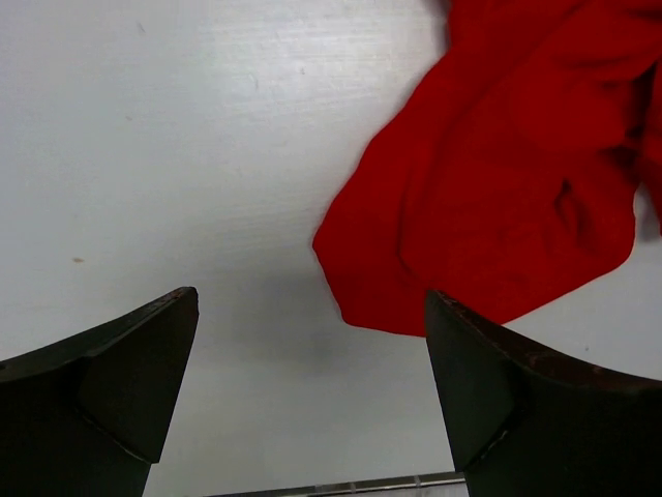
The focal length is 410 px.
Distance, the point at <190, 429> to the point at <235, 215>? Measure in cm. Roughly is fine. Digits only. -> 17
Where along the depth axis is the point at <607, 335>, counting from the camera? Measure in cm. Roughly is fine. Digits only. -> 30
Can you tell how much farther the camera is from the point at <100, 201> than from the point at <458, 24>? Measure in cm. Roughly is fine. Digits only. -> 4
Quick one: the point at <84, 406> nearer the lens than the point at <228, 474>? Return a boolean. -> True
how far is it the point at <84, 406> to the point at <458, 24>
Measure in cm. Roughly is fine. Digits only. -> 24
the camera and the point at <190, 429> more than 18 cm apart? Return a boolean. -> True
distance from camera to the point at <235, 215>? Measure in cm. Roughly is fine. Digits only. -> 27
Between the point at <100, 201> and the point at <607, 335>, what's the distance? Measure in cm. Roughly is fine. Digits only. -> 37
